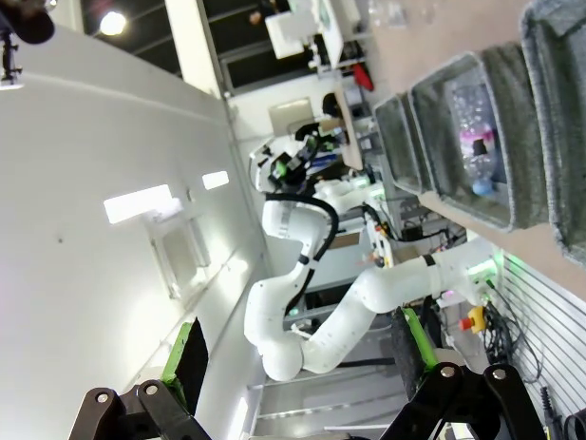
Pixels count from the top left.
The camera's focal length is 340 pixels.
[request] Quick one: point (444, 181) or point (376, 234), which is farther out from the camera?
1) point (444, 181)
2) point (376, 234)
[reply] 2
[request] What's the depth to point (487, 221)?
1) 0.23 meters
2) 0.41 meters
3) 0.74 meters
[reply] 2
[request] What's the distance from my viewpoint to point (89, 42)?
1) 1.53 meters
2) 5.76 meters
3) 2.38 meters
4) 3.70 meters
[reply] 3
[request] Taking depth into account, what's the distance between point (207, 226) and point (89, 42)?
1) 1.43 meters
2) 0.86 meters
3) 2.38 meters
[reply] 3
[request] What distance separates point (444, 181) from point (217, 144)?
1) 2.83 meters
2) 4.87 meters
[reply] 2
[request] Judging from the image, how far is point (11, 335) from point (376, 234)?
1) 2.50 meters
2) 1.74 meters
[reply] 1
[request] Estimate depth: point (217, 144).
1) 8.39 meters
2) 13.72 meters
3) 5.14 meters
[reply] 3
